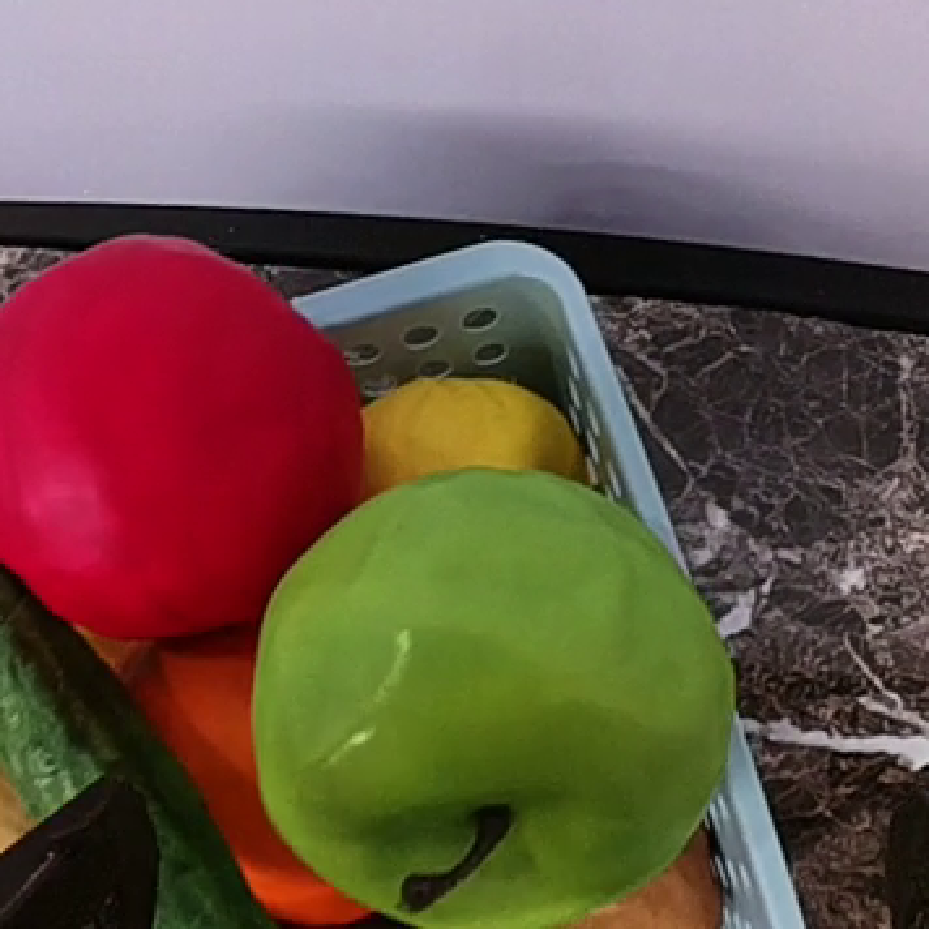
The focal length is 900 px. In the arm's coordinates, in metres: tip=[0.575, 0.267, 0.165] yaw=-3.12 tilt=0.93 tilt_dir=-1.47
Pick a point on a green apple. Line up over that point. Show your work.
Green apple: pixel (494, 687)
Where the gripper would land: (541, 836)
Error right in the picture ~ -0.005 m
Error up in the picture ~ 0.020 m
Picture right, in the arm's axes = (cos(yaw), sin(yaw)) = (cos(-3.12), sin(-3.12)) = (-1.000, -0.022)
Picture up, in the arm's axes = (-sin(yaw), cos(yaw)) = (0.022, -1.000)
Move = error right * picture right + error up * picture up = -0.005 * (-1.000, -0.022) + 0.020 * (0.022, -1.000) = (0.005, -0.020) m
Target = tip + move = (0.575, 0.267) + (0.005, -0.020) = (0.580, 0.247) m
Length of the move = sqrt(0.005**2 + (-0.020)**2) = 0.021 m
Lined up to begin with (within 0.02 m)? 0.021 >= 0.02, so no
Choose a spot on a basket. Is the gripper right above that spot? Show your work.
Basket: pixel (494, 309)
Where the gripper would land: (541, 836)
Error right in the picture ~ -0.014 m
Error up in the picture ~ 0.116 m
Picture right, in the arm's axes = (cos(yaw), sin(yaw)) = (cos(-3.12), sin(-3.12)) = (-1.000, -0.022)
Picture up, in the arm's axes = (-sin(yaw), cos(yaw)) = (0.022, -1.000)
Move = error right * picture right + error up * picture up = -0.014 * (-1.000, -0.022) + 0.116 * (0.022, -1.000) = (0.017, -0.116) m
Target = tip + move = (0.575, 0.267) + (0.017, -0.116) = (0.592, 0.151) m
Length of the move = sqrt(0.017**2 + (-0.116)**2) = 0.117 m
Lined up (within 0.02 m)? 0.117 >= 0.02, so no
